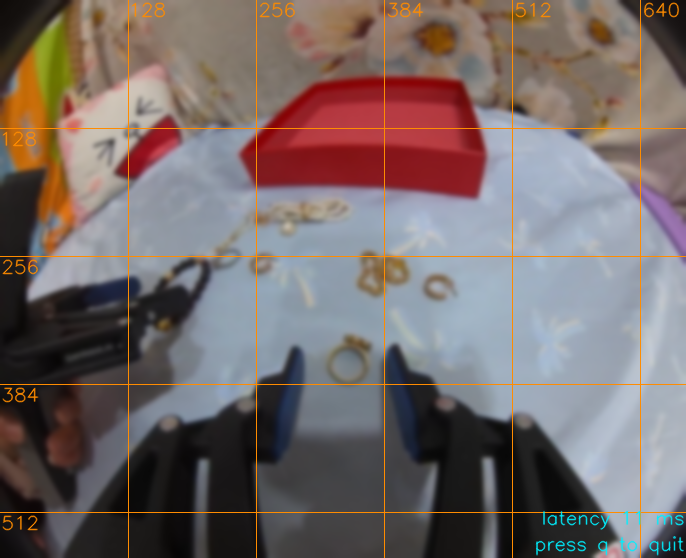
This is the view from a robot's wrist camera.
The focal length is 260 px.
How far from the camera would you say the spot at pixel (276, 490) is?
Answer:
about 92 millimetres
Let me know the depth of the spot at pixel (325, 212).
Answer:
about 208 millimetres
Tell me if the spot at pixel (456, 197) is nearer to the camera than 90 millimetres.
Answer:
no
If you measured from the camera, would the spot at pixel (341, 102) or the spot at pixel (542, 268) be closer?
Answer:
the spot at pixel (542, 268)
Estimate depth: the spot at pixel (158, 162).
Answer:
about 436 millimetres
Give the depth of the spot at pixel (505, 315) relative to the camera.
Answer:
about 136 millimetres
